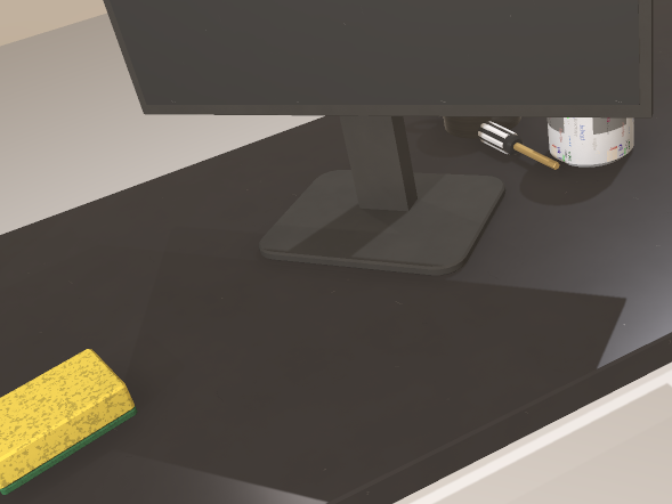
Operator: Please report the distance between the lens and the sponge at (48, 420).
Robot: 0.641 meters
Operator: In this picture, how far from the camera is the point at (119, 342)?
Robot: 0.766 meters
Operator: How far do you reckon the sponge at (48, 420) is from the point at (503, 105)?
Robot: 0.449 meters
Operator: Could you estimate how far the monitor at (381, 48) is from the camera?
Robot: 0.734 meters
